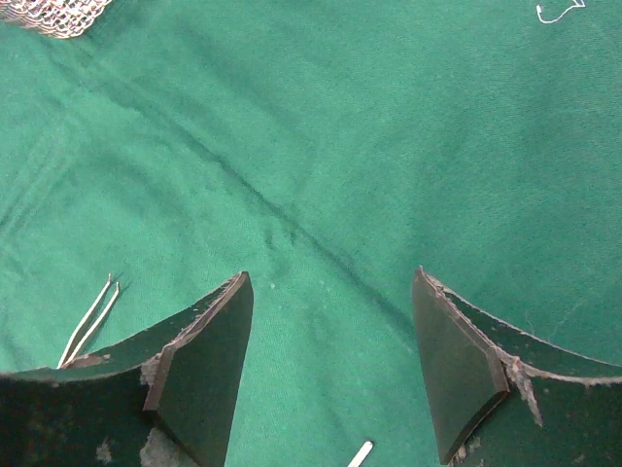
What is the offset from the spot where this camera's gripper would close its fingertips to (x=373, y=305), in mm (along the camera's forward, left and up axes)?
(62, -25, -19)

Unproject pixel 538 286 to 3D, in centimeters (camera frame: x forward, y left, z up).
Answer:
(18.4, -10.4, -2.4)

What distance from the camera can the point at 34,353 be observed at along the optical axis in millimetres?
291

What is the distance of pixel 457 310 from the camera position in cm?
10.3

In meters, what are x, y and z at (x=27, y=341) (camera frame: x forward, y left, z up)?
(0.293, 0.191, -0.073)

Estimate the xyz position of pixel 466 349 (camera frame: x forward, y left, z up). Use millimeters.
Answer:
(86, -32, -24)

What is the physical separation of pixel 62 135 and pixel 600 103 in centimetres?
31.1

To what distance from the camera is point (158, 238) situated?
10.14 inches

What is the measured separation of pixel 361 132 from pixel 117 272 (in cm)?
17.3

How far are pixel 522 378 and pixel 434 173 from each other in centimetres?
15.3

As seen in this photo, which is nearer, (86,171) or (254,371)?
(254,371)

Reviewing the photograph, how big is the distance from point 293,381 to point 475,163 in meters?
0.146

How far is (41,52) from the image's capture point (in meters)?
0.294

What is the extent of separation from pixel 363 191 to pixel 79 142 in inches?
7.62

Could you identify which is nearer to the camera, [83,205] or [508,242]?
[508,242]

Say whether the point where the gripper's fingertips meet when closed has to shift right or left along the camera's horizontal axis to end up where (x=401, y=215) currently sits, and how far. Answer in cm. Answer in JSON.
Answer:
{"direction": "right", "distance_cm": 3.8}

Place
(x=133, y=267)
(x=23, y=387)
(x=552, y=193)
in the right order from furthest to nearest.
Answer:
1. (x=133, y=267)
2. (x=552, y=193)
3. (x=23, y=387)

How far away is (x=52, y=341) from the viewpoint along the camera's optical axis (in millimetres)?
285

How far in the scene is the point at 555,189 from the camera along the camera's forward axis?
7.21 inches

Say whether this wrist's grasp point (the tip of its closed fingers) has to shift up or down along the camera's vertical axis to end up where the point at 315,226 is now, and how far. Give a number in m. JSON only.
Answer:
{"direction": "up", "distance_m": 0.021}

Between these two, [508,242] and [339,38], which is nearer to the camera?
[508,242]

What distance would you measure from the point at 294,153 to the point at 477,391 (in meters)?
0.171

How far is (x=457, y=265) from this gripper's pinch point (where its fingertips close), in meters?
0.079

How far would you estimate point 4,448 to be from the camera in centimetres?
4.5

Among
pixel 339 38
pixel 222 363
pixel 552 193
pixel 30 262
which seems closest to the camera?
pixel 222 363

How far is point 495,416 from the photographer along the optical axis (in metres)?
0.071

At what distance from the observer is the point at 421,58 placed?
205 millimetres
